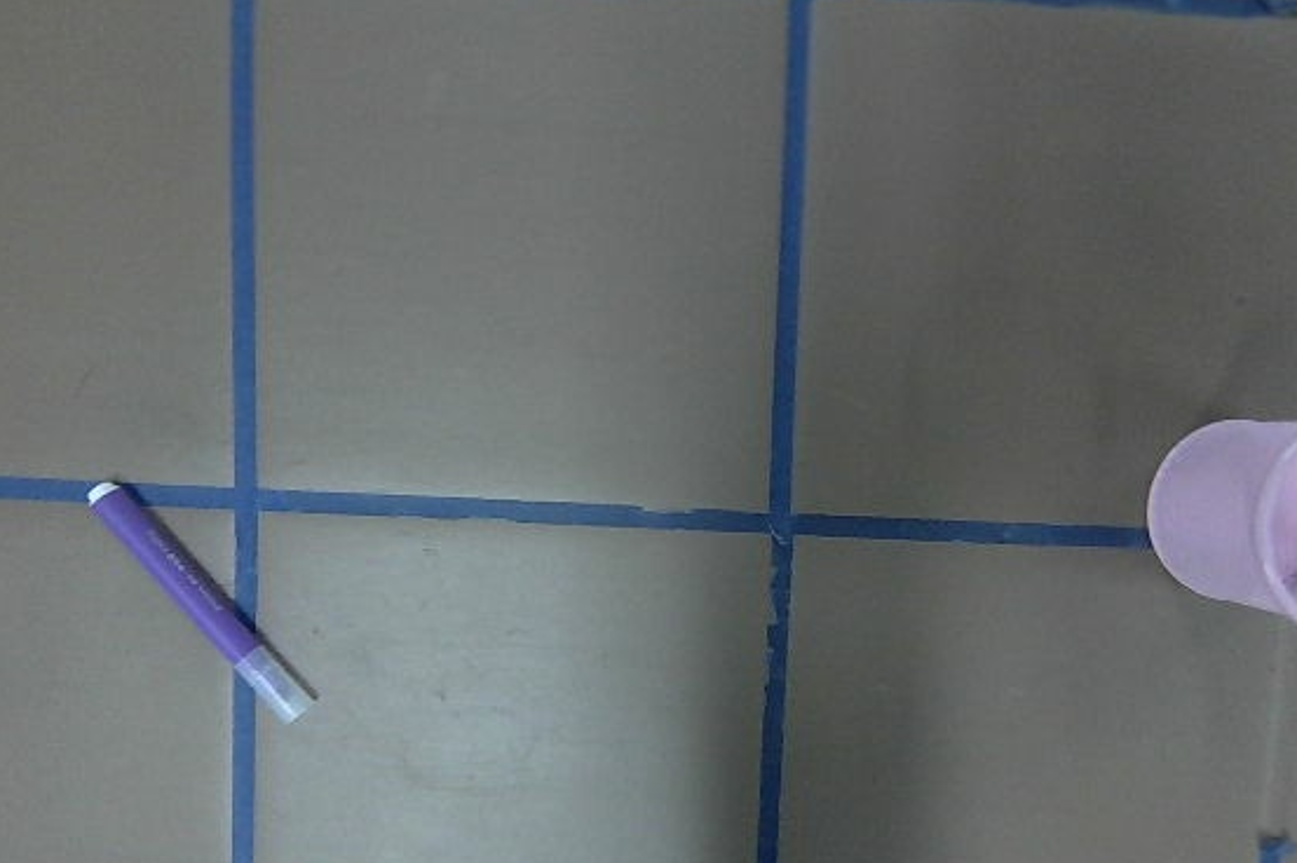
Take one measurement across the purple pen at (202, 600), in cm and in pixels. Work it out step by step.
Real size ~ 13.3 cm
Endpoints: (99, 485), (303, 712)
Size in pixels = sqrt((303 - 99)**2 + (712 - 485)**2) = 305 px
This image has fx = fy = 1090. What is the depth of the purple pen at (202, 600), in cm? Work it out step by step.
Distance from the camera = focal length * real size / size in pixels = 1090 * 13.3 / 305 = 47.5 cm
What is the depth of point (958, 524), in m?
0.498
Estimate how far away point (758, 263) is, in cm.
48.5
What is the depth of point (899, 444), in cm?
49.4
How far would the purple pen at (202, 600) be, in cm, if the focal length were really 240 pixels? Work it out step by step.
Distance from the camera = focal length * real size / size in pixels = 240 * 13.3 / 305 = 10.5 cm
